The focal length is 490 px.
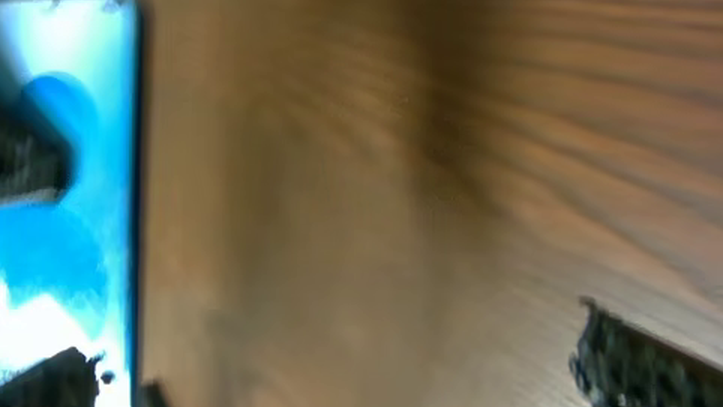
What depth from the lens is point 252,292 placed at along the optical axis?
39.7cm

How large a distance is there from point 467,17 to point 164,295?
20.56 inches

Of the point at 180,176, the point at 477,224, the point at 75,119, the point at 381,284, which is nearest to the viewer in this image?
the point at 75,119

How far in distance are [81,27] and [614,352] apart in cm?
16.7

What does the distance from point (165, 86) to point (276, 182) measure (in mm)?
344

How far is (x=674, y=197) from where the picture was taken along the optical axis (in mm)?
160

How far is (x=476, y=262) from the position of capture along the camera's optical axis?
0.22 m

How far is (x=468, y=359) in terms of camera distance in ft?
0.73

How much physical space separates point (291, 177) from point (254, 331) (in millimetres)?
136

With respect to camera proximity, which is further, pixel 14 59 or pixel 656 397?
pixel 14 59

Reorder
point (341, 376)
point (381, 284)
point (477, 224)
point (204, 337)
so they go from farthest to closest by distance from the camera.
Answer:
point (204, 337)
point (341, 376)
point (381, 284)
point (477, 224)

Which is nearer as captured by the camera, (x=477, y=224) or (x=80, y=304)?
(x=80, y=304)

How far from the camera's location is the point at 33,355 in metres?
0.17

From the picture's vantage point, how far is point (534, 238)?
0.647 feet

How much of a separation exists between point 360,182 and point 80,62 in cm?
16.6

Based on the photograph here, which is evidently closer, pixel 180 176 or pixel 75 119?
pixel 75 119

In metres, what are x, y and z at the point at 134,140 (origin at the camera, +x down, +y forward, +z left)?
(-0.020, 0.149, 0.073)

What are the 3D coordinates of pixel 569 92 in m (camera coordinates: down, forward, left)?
(-0.041, 0.186, -0.076)

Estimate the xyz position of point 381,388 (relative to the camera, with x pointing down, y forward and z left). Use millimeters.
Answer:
(100, 268, -10)

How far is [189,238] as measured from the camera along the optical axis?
20.69 inches

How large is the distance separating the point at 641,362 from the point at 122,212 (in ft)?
0.47

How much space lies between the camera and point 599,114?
0.18 m

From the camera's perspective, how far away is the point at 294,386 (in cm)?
34.1
